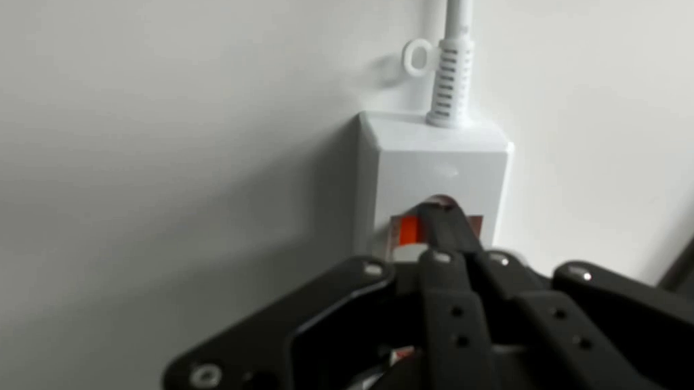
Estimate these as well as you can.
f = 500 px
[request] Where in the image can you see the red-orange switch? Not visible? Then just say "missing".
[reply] (409, 231)
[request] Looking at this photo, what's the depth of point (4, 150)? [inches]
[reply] I'd estimate 7.4 inches.
